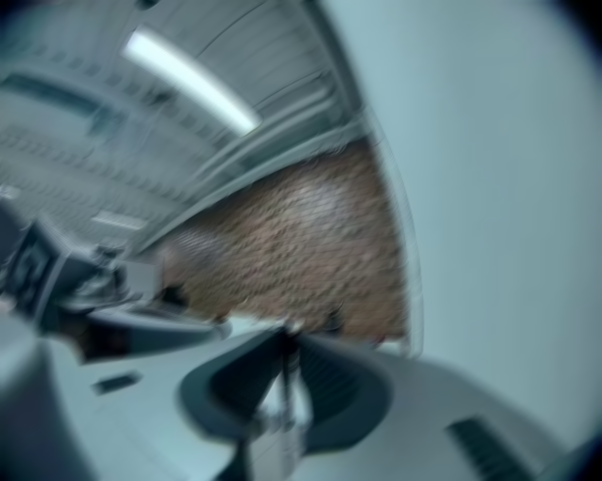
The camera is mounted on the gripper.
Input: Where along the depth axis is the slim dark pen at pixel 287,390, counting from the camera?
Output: 0.11 m.
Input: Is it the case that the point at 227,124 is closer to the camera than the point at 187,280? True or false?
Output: True
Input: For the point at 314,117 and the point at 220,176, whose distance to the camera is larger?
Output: It would be the point at 220,176.
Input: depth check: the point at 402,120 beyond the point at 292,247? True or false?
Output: False
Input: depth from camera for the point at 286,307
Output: About 1.42 m.
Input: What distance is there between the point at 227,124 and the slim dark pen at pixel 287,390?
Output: Roughly 2.22 m in a straight line.
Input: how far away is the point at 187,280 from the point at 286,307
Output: About 2.06 m apart.
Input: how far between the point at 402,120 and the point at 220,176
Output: I get 2.58 m.
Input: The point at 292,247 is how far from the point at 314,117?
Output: It's about 1.48 m.
